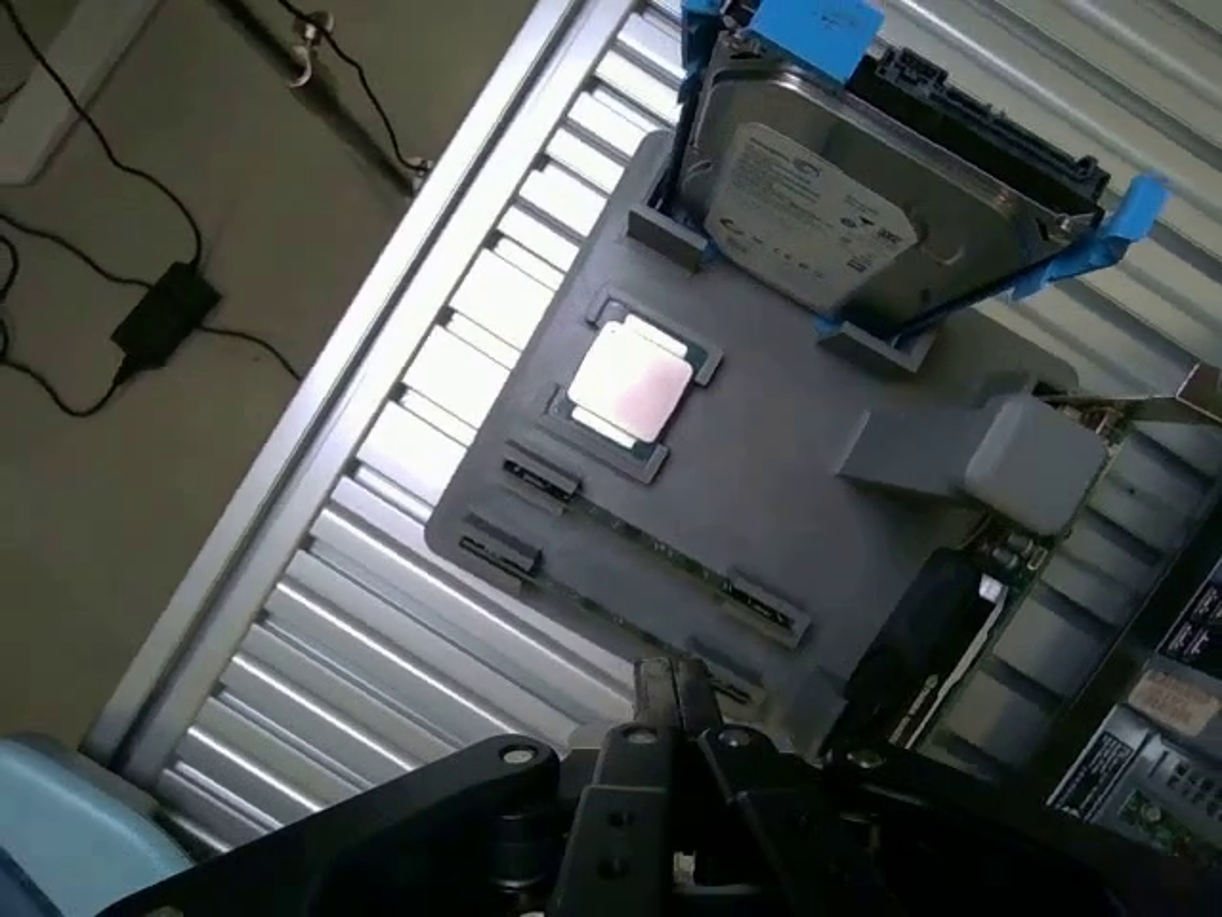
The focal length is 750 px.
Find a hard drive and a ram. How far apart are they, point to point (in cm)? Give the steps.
Hard drive: at (858, 190), depth ≈ 20.2 cm
Ram: at (642, 541), depth ≈ 32.5 cm
Difference across the image ≈ 12.0 cm
Depth difference = 32.5 − 20.2 = 12.3 cm
Total distance = √(difference across the image² + depth difference²) = √(12.0² + 12.3²) = 17.2 cm
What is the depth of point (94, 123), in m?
1.165
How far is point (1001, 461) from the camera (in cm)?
18.5
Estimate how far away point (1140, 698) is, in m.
0.305
